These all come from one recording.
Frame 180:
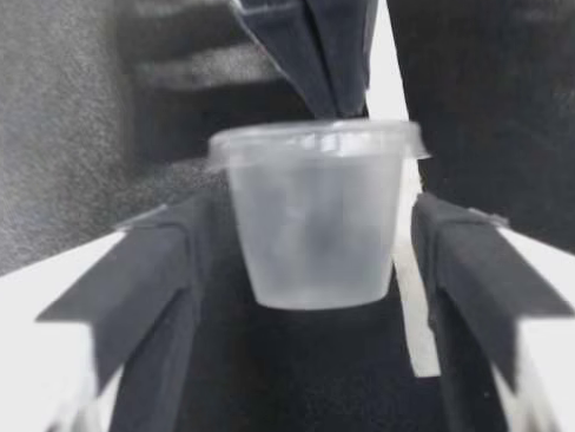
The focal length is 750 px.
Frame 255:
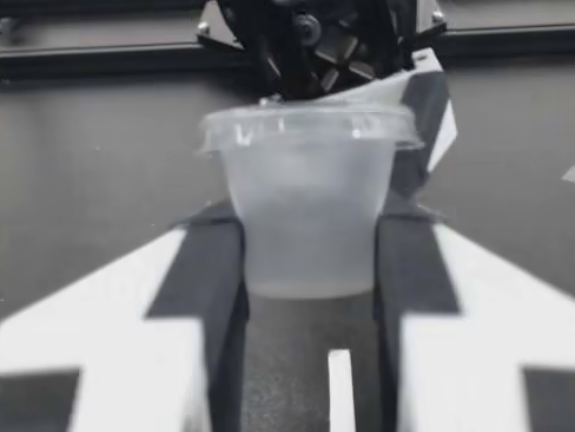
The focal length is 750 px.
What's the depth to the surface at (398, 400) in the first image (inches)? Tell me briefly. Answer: Close to 6.1 in.
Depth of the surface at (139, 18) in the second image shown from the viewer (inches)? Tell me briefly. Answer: Around 30.4 in.
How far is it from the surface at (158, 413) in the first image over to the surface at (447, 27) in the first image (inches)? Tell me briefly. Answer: Best guess: 4.8 in.
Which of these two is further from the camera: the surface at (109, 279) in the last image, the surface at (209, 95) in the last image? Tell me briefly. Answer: It would be the surface at (209, 95) in the last image.
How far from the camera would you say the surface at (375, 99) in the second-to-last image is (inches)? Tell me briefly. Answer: Estimated at 7.0 in.
